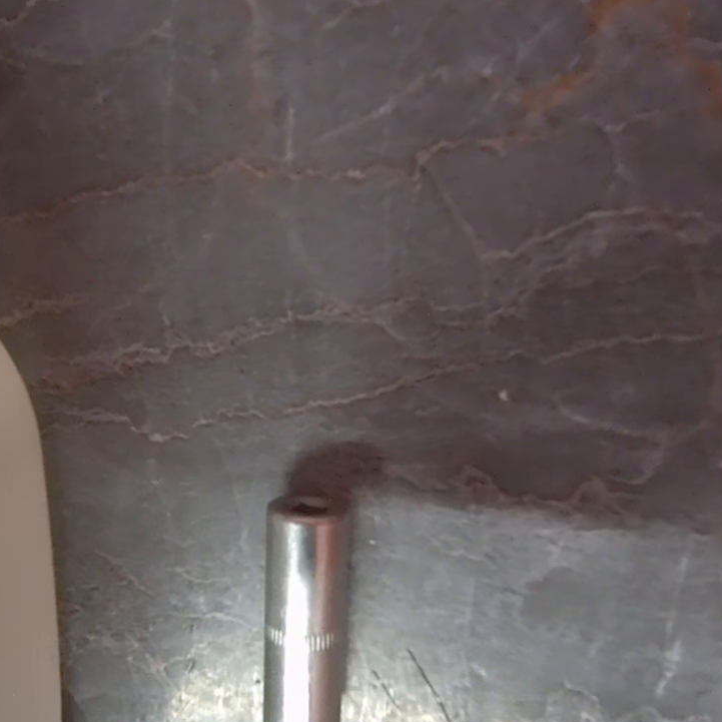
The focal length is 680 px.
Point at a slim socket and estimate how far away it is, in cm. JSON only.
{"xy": [305, 595], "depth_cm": 13.3}
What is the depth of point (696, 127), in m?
0.121
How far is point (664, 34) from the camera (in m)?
0.119
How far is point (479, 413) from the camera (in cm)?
13.6
